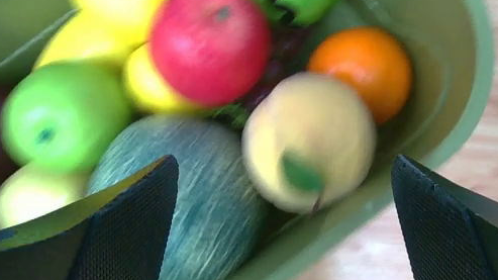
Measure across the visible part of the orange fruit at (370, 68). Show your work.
True size: about 7.1 cm
Edges: (329, 36), (407, 97)
Apparent size = sqrt((407 - 329)^2 + (97 - 36)^2) = 99 px
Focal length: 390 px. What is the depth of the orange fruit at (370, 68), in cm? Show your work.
Depth = focal length * true size / apparent size = 390 * 7.1 / 99 = 28.0 cm
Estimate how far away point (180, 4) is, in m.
0.225
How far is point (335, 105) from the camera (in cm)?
21.5
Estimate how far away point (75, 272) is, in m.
0.077
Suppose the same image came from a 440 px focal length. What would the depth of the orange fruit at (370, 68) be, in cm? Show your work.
Depth = focal length * true size / apparent size = 440 * 7.1 / 99 = 31.6 cm
